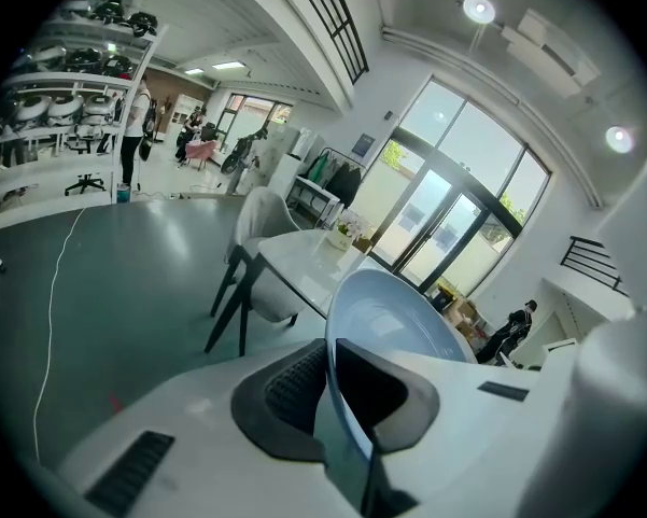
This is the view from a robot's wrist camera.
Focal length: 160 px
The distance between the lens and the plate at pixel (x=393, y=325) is 17.5 cm.
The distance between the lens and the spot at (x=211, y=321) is 83.7 cm.
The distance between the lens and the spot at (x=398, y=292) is 19.5 cm.
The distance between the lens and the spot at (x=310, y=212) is 291.1 cm.
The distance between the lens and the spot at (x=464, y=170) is 242.8 cm.
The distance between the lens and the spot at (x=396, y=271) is 341.3 cm.
